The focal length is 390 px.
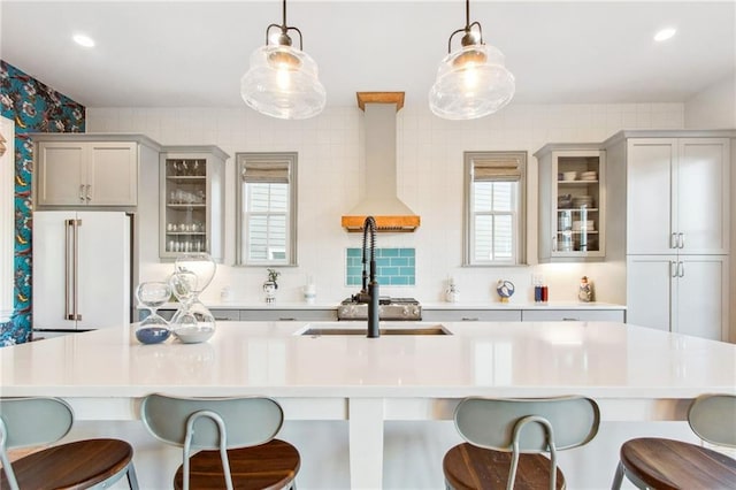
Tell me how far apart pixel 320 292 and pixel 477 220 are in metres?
1.80

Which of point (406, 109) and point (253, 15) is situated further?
point (406, 109)

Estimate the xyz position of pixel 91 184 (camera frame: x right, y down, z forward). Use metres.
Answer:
(-2.45, -0.53, 3.43)

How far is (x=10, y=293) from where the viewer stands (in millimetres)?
3209

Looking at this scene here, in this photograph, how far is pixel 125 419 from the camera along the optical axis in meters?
1.12

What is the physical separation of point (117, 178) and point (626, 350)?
387cm

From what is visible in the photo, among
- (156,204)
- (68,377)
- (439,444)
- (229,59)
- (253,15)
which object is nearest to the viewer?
(68,377)

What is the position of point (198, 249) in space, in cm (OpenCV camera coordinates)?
(-166, 4, 378)

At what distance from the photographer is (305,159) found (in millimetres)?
4051

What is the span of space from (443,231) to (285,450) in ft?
9.92

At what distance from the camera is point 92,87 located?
3605mm

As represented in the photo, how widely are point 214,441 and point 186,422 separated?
3.5 inches

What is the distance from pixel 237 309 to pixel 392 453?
236 cm

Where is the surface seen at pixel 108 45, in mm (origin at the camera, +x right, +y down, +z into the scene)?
(-1939, -1492, 2896)

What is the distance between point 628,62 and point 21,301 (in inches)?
215

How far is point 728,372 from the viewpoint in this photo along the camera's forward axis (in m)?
1.18

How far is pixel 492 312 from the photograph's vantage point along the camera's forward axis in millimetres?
3473

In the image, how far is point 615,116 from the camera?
3.97m

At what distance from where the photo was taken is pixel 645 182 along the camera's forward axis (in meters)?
3.32

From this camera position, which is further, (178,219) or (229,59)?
(178,219)

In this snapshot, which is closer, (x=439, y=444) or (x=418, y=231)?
(x=439, y=444)

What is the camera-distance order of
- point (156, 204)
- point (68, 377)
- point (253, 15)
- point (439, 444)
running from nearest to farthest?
point (68, 377), point (439, 444), point (253, 15), point (156, 204)

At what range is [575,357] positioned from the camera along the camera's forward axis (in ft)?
4.50
